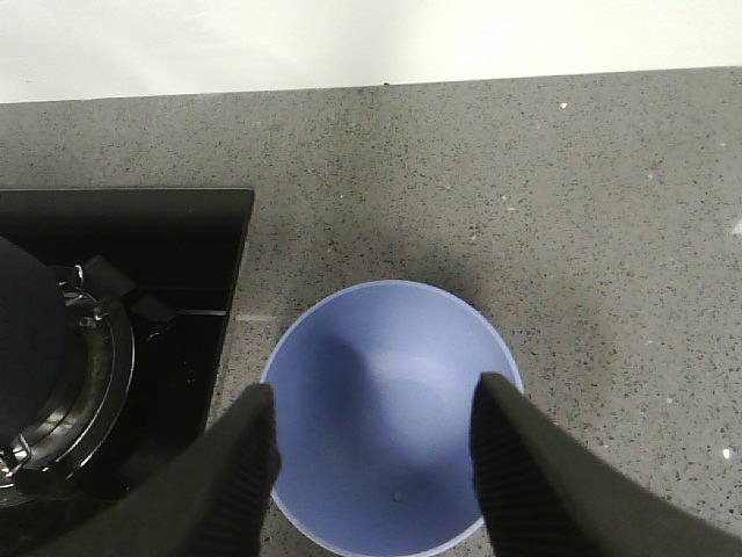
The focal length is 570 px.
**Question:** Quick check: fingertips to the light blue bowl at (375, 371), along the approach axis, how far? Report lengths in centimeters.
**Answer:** 23.1

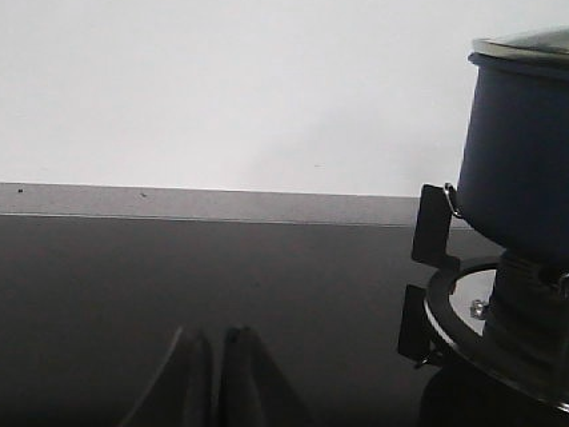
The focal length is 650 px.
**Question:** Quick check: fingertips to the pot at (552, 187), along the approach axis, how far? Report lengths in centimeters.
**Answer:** 16.6

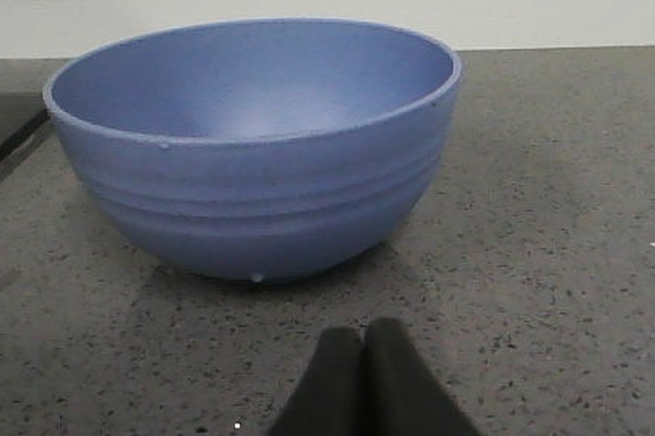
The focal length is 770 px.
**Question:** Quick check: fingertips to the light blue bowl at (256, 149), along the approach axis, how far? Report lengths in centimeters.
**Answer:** 10.8

